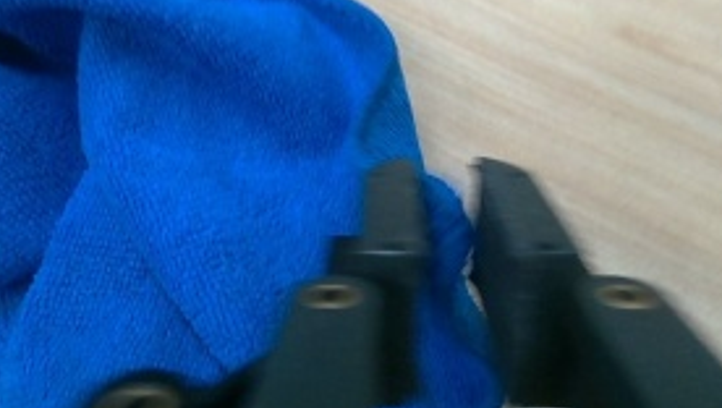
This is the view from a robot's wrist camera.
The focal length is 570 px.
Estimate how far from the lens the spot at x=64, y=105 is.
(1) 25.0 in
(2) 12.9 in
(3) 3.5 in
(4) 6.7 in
4
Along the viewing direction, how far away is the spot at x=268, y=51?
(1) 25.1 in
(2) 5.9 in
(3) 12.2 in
2
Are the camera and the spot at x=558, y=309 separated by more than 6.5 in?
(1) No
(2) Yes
1
